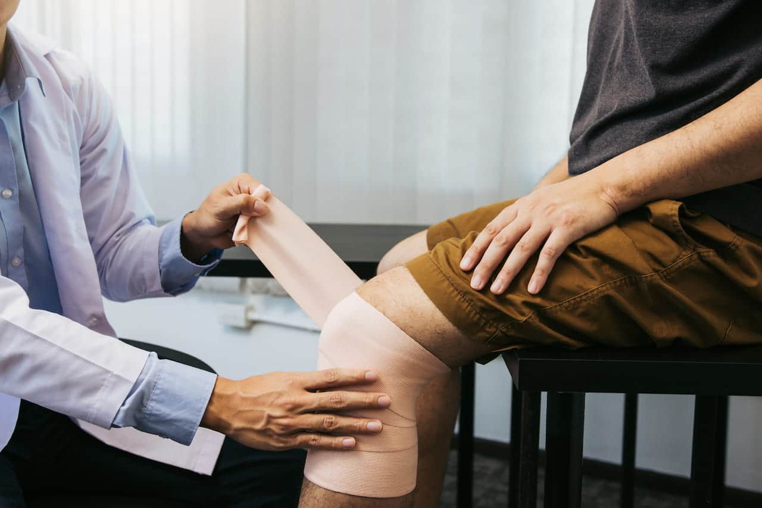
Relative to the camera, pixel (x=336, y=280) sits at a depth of 127.8 cm.
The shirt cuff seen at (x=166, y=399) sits 115.7 cm from the camera.
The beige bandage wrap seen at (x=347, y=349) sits 113.1 cm from the camera.
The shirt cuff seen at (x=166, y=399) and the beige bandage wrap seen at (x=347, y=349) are 20.4 cm apart.
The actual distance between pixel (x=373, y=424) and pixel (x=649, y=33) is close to 51.9 cm.
